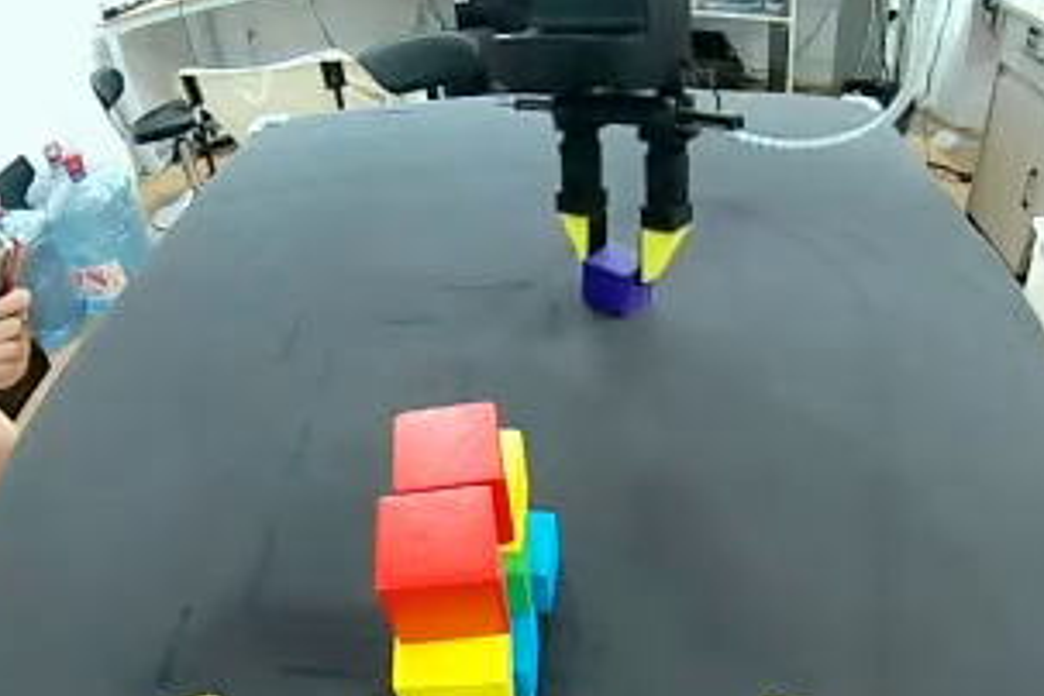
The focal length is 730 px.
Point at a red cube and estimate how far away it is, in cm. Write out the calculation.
Position in the image: (442, 587)
Endpoints: (430, 494), (446, 638)
Span in pixels = √((446 - 430)² + (638 - 494)²) = 145 px
Actual span ≈ 3.8 cm
Depth = focal length · actual span / span in pixels = 730 · 3.8 / 145 = 19.1 cm
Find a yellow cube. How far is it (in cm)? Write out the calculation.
Position in the image: (459, 680)
Endpoints: (394, 685), (511, 678)
Span in pixels = √((511 - 394)² + (685 - 678)²) = 117 px
Actual span ≈ 3.1 cm
Depth = focal length · actual span / span in pixels = 730 · 3.1 / 117 = 19.3 cm
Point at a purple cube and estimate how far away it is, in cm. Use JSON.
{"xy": [611, 284], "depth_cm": 41.5}
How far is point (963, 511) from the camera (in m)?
0.30
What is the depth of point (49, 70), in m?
2.03
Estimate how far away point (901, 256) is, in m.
0.45
